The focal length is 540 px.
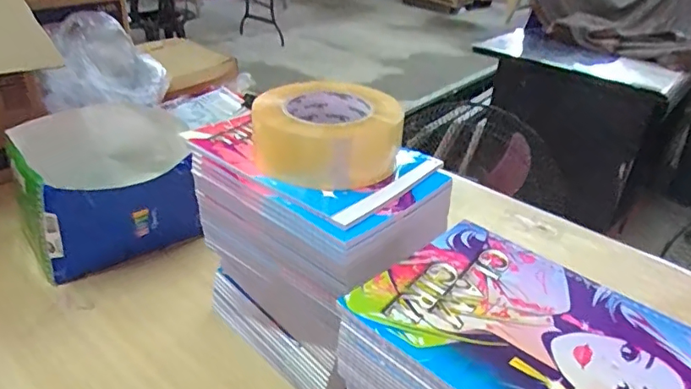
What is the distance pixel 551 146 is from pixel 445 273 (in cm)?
202.4

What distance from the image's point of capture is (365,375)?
34.7cm

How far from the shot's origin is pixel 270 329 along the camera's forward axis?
1.883 feet

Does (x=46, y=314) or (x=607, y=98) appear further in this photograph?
(x=607, y=98)

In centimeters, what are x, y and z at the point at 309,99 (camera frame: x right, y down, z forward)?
(-3.4, -9.0, 51.6)

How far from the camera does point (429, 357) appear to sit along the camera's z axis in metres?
0.308

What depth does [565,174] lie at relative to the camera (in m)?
2.214

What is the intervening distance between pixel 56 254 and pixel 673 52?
2439mm

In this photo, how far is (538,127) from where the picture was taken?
2264 millimetres

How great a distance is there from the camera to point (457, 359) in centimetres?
30.9

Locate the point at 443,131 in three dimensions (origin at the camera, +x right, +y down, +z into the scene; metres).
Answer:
(0.498, -0.320, 2.769)

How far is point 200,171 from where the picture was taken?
51.5 centimetres

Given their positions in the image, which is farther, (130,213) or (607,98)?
(607,98)

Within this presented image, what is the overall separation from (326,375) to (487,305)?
8.58 inches

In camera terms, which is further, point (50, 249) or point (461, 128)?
point (461, 128)

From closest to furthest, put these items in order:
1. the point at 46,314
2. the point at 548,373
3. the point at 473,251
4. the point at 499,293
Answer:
the point at 548,373
the point at 499,293
the point at 473,251
the point at 46,314

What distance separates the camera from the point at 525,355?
12.46 inches

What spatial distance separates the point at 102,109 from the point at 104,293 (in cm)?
29.2

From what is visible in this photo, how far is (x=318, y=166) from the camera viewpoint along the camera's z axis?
17.99 inches

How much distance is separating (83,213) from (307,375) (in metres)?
0.328

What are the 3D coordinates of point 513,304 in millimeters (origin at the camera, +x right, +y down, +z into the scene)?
(109, 71, 352)

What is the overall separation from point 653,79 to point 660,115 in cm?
39.2

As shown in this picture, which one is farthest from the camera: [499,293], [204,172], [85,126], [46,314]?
[85,126]
